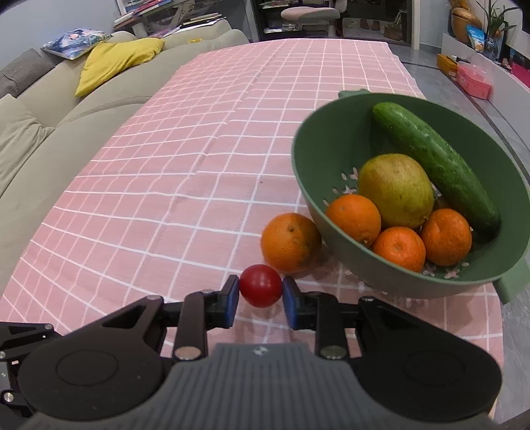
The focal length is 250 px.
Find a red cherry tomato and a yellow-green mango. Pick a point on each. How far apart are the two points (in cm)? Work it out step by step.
Red cherry tomato: at (261, 285), depth ≈ 14.3 cm
Yellow-green mango: at (396, 190), depth ≈ 15.9 cm
Offset in the image plane ≈ 11.4 cm
Depth offset = 15.9 - 14.3 = 1.6 cm
Distance = √(offset in the image plane² + depth offset²) = √(11.4² + 1.6²) = 11.5 cm
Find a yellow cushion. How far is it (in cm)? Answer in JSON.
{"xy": [116, 63], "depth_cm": 85.6}
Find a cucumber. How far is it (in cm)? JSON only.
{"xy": [434, 165], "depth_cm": 16.2}
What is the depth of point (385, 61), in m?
0.469
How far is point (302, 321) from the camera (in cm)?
9.9
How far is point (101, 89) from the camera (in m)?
0.775
